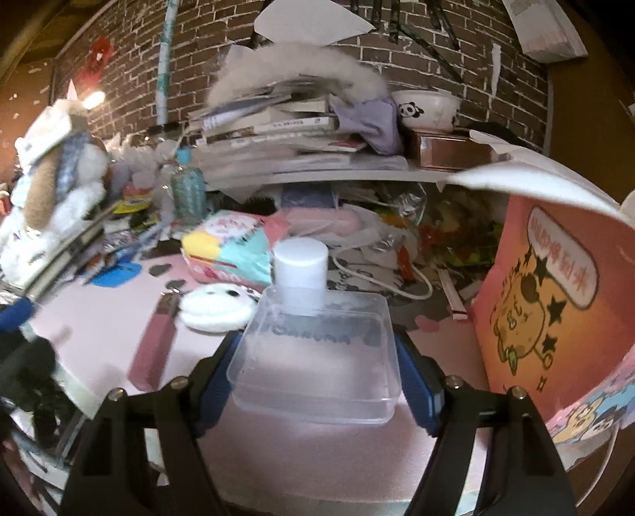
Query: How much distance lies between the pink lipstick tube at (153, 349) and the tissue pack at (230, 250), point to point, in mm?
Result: Roughly 94 mm.
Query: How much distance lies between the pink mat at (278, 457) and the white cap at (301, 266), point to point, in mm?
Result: Roughly 118 mm.
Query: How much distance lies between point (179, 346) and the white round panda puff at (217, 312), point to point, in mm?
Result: Roughly 46 mm.
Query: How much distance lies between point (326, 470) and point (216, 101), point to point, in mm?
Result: Roughly 572 mm.
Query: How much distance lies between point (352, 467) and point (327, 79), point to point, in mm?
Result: Roughly 519 mm.
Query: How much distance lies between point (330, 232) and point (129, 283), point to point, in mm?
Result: Roughly 239 mm.
